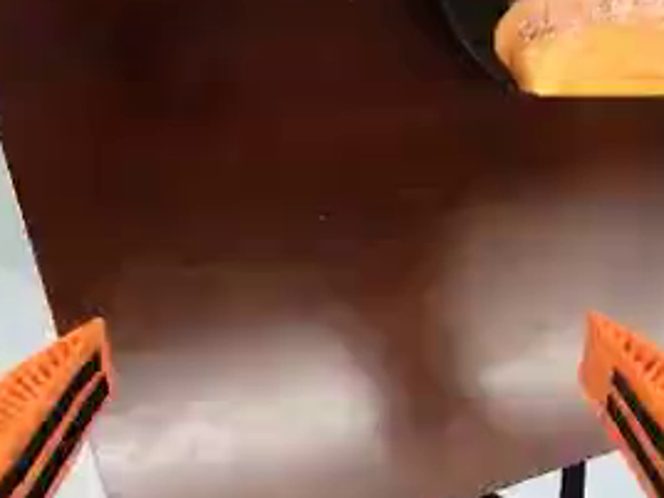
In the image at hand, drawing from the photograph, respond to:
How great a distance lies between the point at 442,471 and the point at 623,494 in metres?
1.533

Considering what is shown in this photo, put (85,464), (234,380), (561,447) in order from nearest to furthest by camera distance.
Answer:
(234,380) → (561,447) → (85,464)

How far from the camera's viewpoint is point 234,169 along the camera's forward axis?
0.335 m

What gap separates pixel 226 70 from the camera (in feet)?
1.030

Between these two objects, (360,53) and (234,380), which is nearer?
(360,53)

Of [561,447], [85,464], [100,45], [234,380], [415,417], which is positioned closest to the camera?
[100,45]

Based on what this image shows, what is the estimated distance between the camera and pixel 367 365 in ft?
1.340

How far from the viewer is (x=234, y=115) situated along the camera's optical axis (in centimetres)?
32.4

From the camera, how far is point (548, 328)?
439 mm

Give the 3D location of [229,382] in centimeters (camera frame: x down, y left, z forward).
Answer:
(8.4, 6.5, 38.4)

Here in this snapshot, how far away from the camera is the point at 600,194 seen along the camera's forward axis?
41.0 centimetres

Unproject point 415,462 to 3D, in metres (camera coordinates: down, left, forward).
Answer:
(0.155, -0.060, 0.449)

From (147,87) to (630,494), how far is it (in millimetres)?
1856

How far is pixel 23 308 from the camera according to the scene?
1.079 metres

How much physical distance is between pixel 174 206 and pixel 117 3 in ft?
0.362

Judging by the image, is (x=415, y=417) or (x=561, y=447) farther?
(x=561, y=447)

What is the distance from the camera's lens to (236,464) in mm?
408

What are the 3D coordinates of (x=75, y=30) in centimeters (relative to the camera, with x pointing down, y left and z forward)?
(-10.8, 12.8, 28.8)

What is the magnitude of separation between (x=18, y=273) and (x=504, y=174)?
3.102ft

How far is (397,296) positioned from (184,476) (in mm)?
179

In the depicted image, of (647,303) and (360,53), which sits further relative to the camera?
(647,303)

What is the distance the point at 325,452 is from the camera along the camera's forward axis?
0.424 m

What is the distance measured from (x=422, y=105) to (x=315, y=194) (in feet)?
0.274
